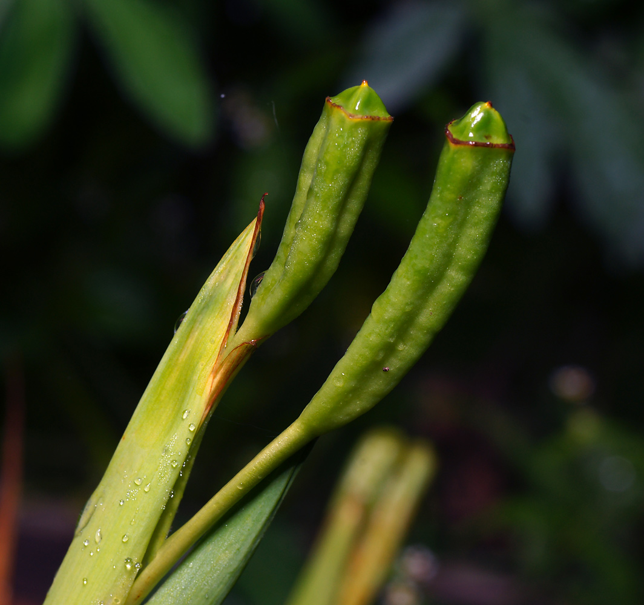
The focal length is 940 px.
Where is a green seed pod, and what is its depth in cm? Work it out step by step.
Pixel: (388, 319)
Endpoints: (133, 604), (512, 141)
Size in the image = sqrt((512 - 133)^2 + (604 - 141)^2) = 598 px
Actual size: about 6.5 cm
Depth = focal length * actual size / size in the image = 940 * 6.5 / 598 = 10.2 cm
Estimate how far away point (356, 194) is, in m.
0.103
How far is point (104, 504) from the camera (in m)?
0.113
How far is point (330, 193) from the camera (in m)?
0.101
